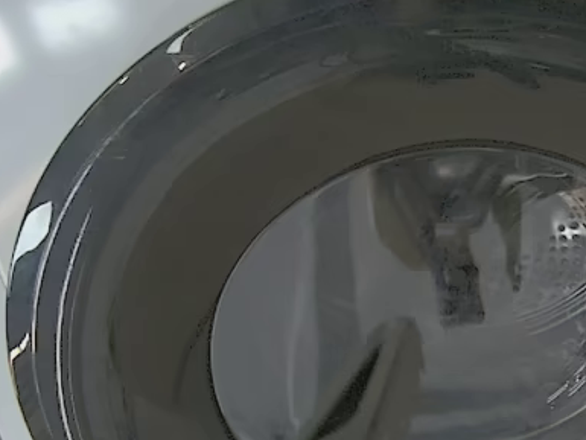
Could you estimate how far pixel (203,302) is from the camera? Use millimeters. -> Its depth is about 411 millimeters.
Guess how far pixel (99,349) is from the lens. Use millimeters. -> Roughly 418 millimeters.
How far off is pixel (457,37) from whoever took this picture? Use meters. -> The camera is 0.303 meters from pixel (457,37).
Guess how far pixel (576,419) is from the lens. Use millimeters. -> Estimated at 465 millimeters.
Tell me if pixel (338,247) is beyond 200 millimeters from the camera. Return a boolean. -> True
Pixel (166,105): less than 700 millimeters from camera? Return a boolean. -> True
